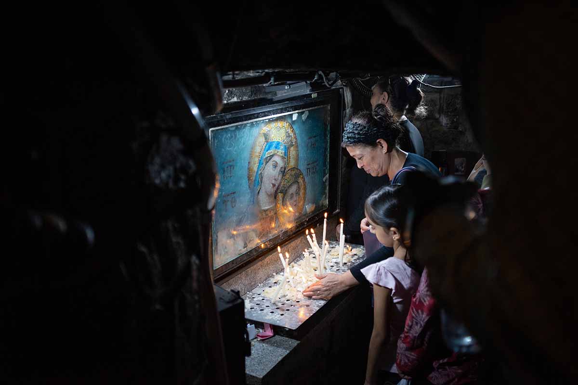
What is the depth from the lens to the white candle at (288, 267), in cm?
452.7
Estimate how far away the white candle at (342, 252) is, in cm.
487.9
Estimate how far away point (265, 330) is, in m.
3.62
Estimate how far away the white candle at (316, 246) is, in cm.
471.1
